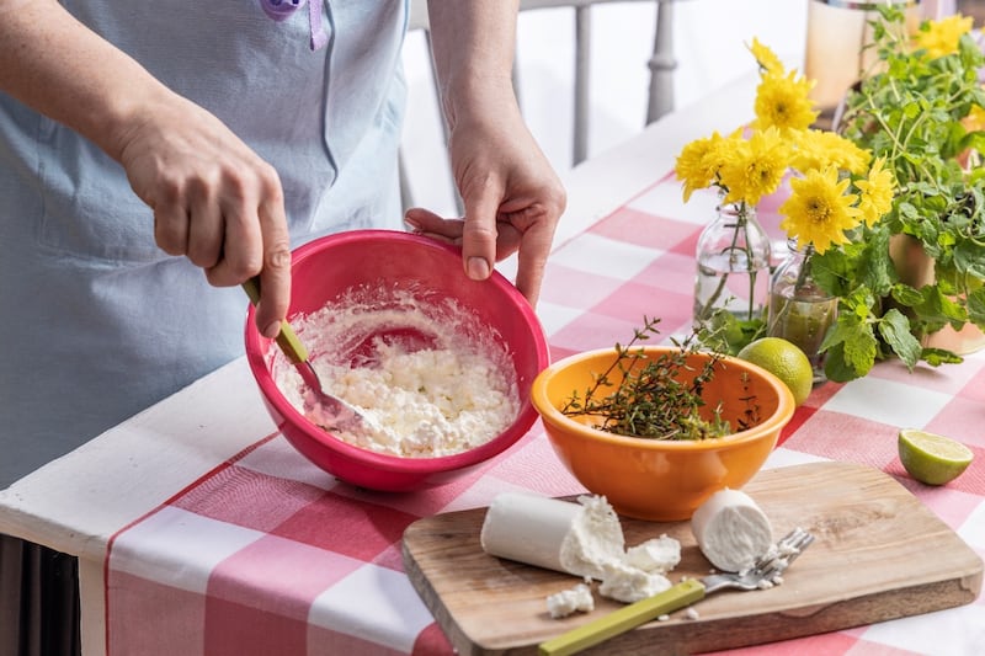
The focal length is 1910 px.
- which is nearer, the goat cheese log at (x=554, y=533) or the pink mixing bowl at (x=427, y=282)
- The goat cheese log
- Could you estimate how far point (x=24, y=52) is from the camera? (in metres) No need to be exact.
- 1.4 m
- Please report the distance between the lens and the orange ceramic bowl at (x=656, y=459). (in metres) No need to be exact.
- 1.4 m
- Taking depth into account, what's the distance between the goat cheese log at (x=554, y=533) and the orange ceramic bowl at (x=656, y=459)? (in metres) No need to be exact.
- 0.1 m
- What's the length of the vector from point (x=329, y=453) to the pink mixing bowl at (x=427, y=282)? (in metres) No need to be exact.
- 0.2 m
